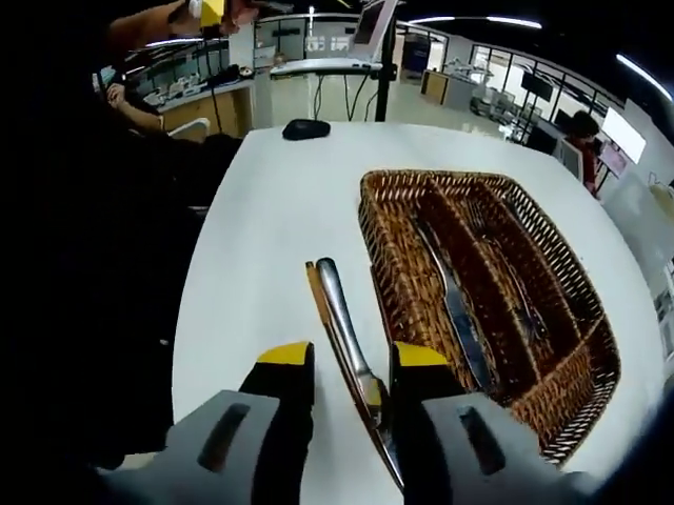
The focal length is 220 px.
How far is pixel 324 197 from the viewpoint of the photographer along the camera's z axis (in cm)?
29.0

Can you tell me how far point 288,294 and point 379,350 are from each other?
0.10m

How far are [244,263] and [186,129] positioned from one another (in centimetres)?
101.3

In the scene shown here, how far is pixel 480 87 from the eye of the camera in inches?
148.88

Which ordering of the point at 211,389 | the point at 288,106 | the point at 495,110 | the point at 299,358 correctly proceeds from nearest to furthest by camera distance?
1. the point at 299,358
2. the point at 211,389
3. the point at 288,106
4. the point at 495,110

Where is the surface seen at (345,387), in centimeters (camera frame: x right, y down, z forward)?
(-0.3, 11.0, 14.5)

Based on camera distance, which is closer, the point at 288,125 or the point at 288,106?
the point at 288,125

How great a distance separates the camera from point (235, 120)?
151.8 centimetres

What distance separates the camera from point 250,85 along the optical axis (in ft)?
4.41

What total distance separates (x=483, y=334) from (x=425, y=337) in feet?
0.29

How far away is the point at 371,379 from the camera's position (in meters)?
0.15

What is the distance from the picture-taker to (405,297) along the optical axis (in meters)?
0.15

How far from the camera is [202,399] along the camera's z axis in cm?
12.1

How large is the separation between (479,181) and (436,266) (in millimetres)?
148

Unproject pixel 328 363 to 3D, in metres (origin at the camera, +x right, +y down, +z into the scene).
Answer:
(-0.017, 0.094, 0.158)

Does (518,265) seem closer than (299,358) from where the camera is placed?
No

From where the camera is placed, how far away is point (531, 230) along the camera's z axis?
0.25 meters
